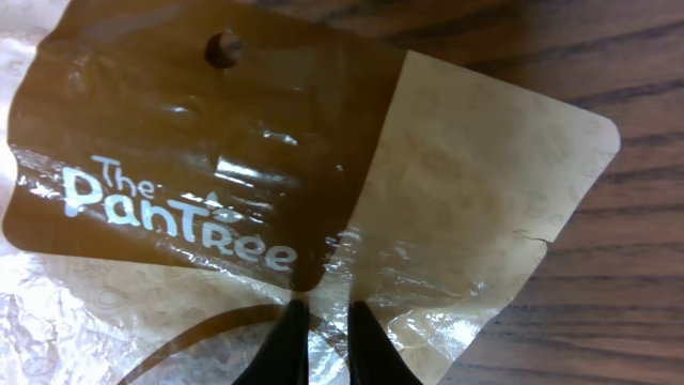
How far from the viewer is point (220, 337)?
0.099m

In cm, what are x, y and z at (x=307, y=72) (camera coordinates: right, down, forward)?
(-0.6, -2.4, 7.1)

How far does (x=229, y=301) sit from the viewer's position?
95mm

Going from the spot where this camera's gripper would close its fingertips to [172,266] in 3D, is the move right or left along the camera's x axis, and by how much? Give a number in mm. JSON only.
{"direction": "left", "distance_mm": 45}

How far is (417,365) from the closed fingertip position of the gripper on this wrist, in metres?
0.026

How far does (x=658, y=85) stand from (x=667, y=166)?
0.016m

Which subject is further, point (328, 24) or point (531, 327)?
point (531, 327)

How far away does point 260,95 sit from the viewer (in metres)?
0.073

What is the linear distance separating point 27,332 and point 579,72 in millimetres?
160

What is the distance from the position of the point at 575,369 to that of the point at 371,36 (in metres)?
0.099

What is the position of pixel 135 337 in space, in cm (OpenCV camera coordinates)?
(-6.0, 4.3, 10.2)

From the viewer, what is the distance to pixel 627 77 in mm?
63

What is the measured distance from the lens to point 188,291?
96 millimetres

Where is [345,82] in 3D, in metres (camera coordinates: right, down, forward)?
(0.001, -0.022, 0.070)

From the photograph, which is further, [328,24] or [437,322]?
[437,322]

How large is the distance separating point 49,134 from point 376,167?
76 millimetres

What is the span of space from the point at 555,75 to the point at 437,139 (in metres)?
0.024

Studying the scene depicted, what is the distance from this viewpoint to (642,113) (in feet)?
0.212

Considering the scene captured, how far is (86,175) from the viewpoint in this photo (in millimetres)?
83

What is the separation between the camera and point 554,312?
86mm

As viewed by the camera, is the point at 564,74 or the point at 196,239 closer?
the point at 564,74

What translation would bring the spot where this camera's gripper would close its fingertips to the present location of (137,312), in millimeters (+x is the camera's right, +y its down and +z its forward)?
(-58, 0, 5)

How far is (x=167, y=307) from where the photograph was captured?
9.8 cm

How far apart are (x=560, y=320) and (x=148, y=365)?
0.384 feet
